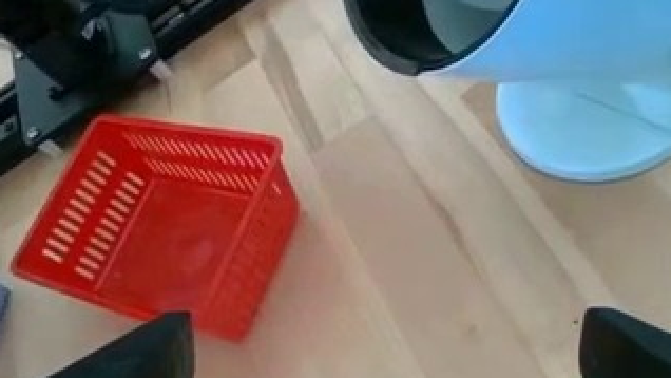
Q1. farther from camera: pixel (245, 237) than pixel (256, 39)?
A1. no

Q2. farther from camera: pixel (465, 286) than pixel (634, 53)?
A2. yes

Q3. farther from camera: pixel (79, 353) than pixel (602, 294)?
A3. yes

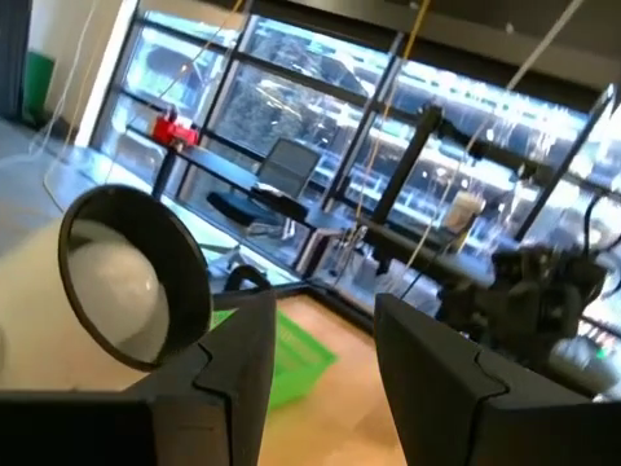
Q4. farther from camera: pixel (577, 109) than pixel (80, 55)?
A4. no

Q5. farther from camera: pixel (206, 108) than pixel (522, 42)?
A5. yes

Q6. farther from camera: pixel (105, 75) than pixel (362, 99)?
A6. yes

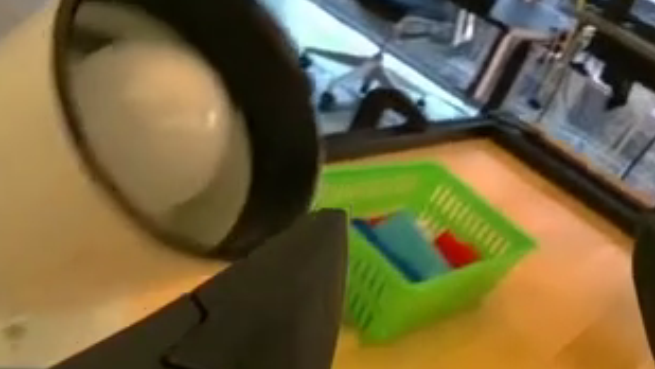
Q7. farther from camera: pixel (107, 138) than pixel (641, 363)?
A7. no

Q8. farther from camera: pixel (509, 81) than pixel (13, 104)?
A8. yes

Q9. farther from camera: pixel (537, 198) than pixel (571, 361)?
A9. yes

